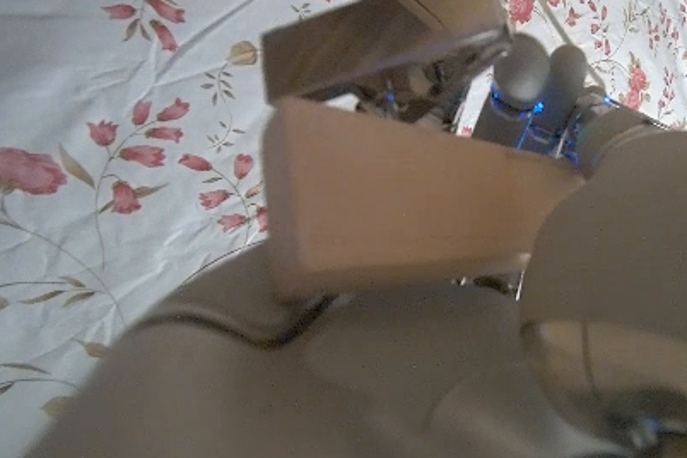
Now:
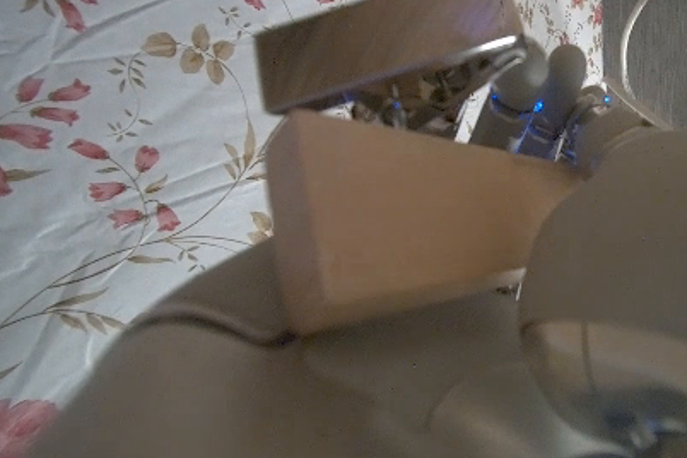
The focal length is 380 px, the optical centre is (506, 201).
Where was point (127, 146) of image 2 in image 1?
[225, 155]
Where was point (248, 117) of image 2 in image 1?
hidden
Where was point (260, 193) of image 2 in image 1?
hidden
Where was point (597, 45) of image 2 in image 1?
out of view
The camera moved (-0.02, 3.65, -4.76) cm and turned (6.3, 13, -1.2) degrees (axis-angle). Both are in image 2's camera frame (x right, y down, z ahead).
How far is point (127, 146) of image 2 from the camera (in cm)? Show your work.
In image 1: (225, 155)
Lens distortion: small
Without the rotation = (225, 155) rotated by (-6.3, -13, 1.2) degrees = (66, 183)
Shift in x = 66 − 127 = -61 px
Pixels from centre = 66 − 506 = -440 px
Depth = (focal length × move right − pixels from centre × move ahead) ÷ shift = (380 × (-0.02) − (-440) × (-4.76)) ÷ (-61) = (-7.6 − 2094.4) ÷ (-61) = -2102 ÷ (-61) = 34.5 cm
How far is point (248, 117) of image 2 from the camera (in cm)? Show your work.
In image 1: hidden, so can't triangulate
Depth by eye ≈ 41.9 cm
